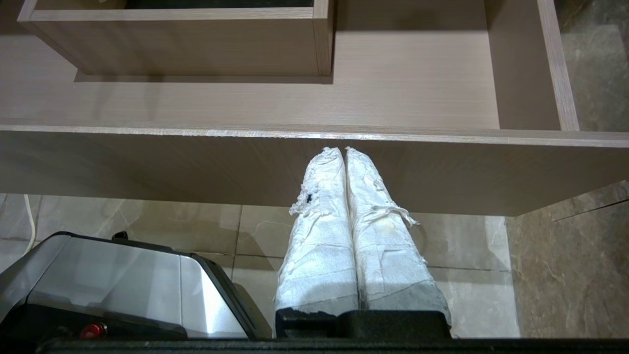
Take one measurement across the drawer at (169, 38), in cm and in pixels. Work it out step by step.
Actual span: about 40.2 cm
Edges: (40, 38), (331, 38)
Span in the image = 331 - 40 = 291 px
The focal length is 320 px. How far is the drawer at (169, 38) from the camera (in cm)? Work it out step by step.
Depth = focal length * actual span / span in the image = 320 * 40.2 / 291 = 44.2 cm
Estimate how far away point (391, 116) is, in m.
0.455
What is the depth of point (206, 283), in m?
0.438
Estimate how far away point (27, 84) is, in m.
0.518
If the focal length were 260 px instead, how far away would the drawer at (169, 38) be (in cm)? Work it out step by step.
Depth = focal length * actual span / span in the image = 260 * 40.2 / 291 = 35.9 cm
